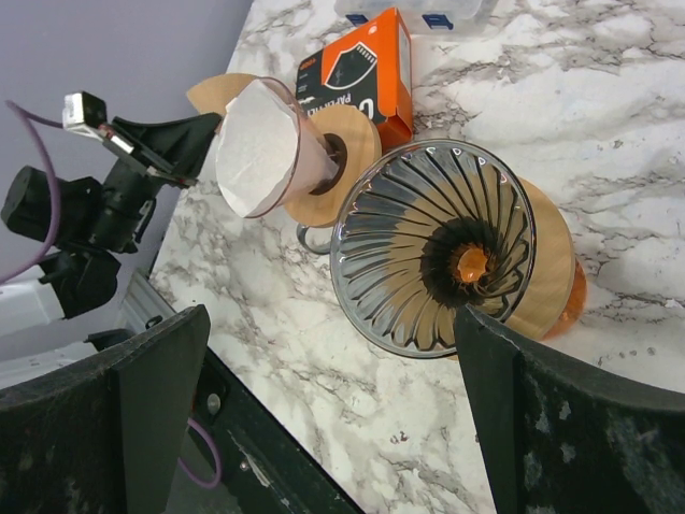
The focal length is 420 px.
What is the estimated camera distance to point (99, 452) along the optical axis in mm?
84

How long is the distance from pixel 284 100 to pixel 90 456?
28.4cm

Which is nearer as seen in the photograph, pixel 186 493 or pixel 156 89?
pixel 186 493

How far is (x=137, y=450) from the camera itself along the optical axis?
3.88 inches

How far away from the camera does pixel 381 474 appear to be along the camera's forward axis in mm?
428

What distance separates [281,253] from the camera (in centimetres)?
58.0

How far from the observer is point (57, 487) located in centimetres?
7.3

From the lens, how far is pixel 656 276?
311 mm

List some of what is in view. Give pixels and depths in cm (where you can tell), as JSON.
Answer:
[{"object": "glass dripper", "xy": [434, 246]}, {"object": "white filter", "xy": [262, 144], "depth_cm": 33.9}]

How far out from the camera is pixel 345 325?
489mm

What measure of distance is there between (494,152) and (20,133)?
68.2 centimetres

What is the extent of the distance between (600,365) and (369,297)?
0.215 m

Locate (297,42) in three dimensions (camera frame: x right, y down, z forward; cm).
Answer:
(-6.9, -32.6, 64.0)

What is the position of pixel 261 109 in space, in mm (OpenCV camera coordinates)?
(-65, -118, 338)

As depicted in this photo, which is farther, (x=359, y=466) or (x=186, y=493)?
(x=186, y=493)

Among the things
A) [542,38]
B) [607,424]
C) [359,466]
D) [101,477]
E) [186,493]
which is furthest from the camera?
[186,493]

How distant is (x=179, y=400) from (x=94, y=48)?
0.734 meters

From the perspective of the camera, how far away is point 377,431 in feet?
1.436
